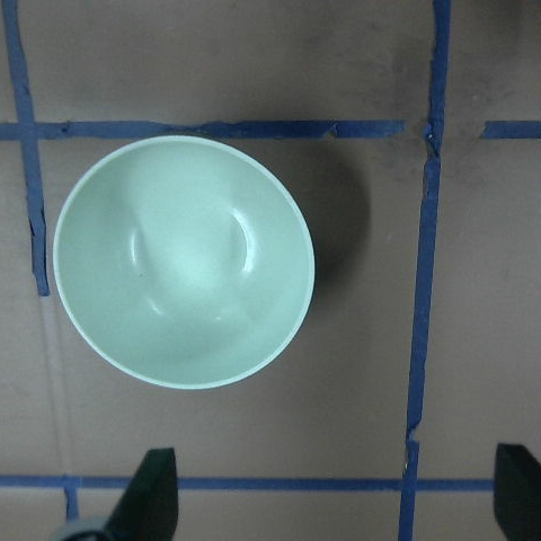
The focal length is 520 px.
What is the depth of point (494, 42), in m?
0.287
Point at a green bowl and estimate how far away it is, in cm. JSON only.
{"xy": [185, 256], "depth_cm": 31.7}
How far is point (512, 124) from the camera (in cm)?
29.8
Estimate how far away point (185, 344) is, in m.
0.310
